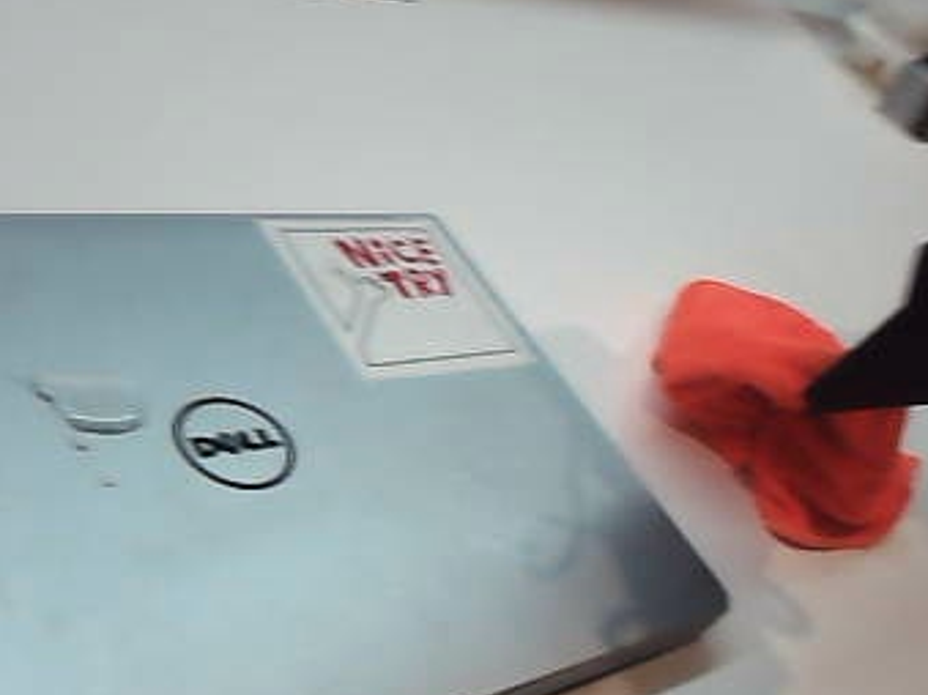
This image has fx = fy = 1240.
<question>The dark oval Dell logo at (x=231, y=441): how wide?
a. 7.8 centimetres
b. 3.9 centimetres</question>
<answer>b</answer>
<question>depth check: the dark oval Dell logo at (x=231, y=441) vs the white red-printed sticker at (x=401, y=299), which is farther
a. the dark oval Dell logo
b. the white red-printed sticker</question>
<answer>b</answer>
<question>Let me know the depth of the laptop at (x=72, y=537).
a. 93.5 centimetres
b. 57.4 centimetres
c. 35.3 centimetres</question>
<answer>c</answer>
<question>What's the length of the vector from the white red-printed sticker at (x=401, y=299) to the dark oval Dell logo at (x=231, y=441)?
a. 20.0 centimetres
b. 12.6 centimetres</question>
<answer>b</answer>
